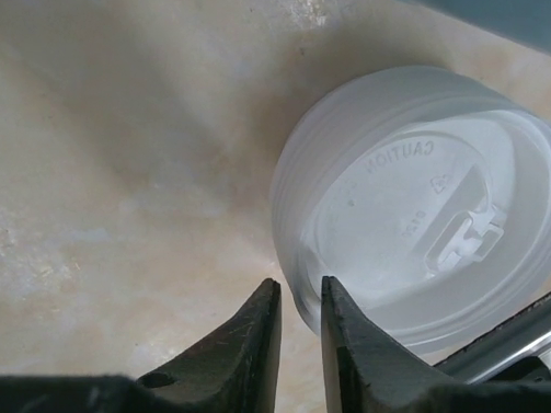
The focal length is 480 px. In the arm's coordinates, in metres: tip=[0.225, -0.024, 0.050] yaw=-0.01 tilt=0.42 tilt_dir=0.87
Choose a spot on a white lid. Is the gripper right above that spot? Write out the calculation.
White lid: at (427, 184)
Going straight down, the gripper lands at: (301, 286)
Error right in the image ≈ 0.038 m
Error up in the image ≈ 0.031 m
Image right, in the arm's axes = (cos(yaw), sin(yaw)) = (cos(-0.01), sin(-0.01)) = (1.000, -0.010)
Image up, in the arm's axes = (-sin(yaw), cos(yaw)) = (0.010, 1.000)
Move = error right × image right + error up × image up = 0.038 × (1.000, -0.010) + 0.031 × (0.010, 1.000) = (0.038, 0.031) m
Goal = tip + move = (0.225, -0.024) + (0.038, 0.031) = (0.263, 0.007) m
Length of the move = √(0.038² + 0.031²) = 0.049 m
Lined up (within 0.02 m)? 0.049 ≥ 0.02, so no
